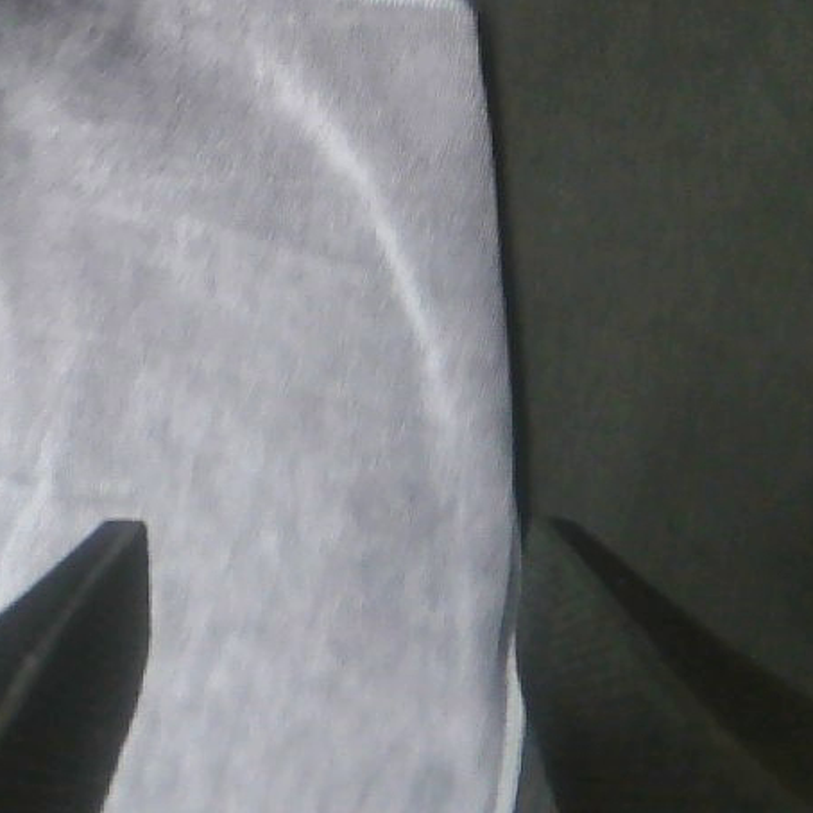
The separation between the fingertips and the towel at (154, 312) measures 23.0 cm.
